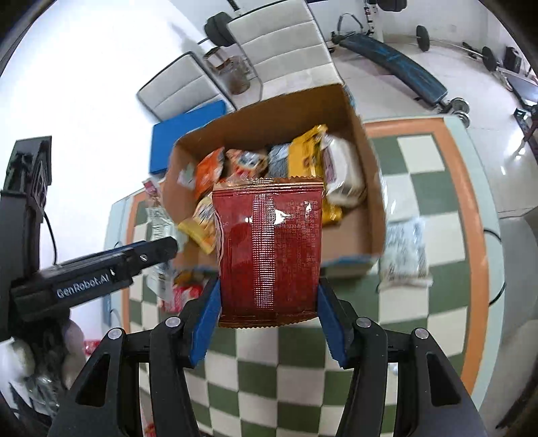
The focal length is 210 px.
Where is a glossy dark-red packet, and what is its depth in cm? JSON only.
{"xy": [269, 252], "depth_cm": 10.5}
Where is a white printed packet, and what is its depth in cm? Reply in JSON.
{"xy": [404, 255], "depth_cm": 22.8}
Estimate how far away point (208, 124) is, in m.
0.313
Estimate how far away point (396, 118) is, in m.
0.281
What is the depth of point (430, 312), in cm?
20.4
